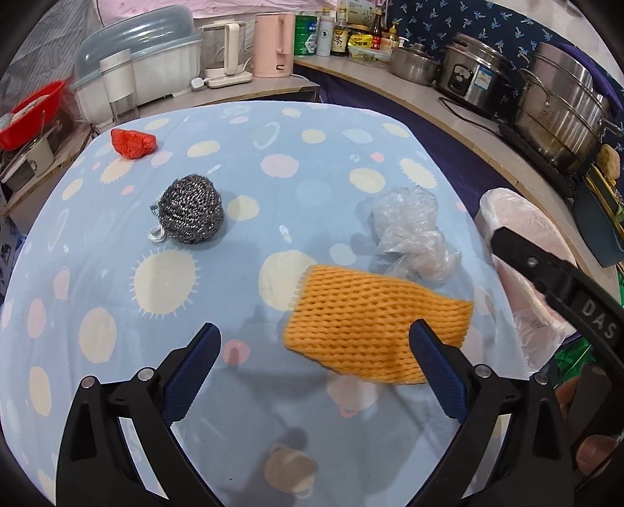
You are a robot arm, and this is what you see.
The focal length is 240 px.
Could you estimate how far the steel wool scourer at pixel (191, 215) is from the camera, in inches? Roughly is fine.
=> About 7 inches
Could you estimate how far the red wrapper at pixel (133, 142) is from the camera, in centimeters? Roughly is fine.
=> About 24 centimeters
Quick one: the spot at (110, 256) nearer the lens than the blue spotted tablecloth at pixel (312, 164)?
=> Yes
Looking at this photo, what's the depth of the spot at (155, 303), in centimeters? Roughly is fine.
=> About 16 centimeters
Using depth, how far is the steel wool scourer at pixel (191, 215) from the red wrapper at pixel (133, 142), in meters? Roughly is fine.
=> About 0.22 meters
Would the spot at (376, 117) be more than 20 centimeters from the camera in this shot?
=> Yes
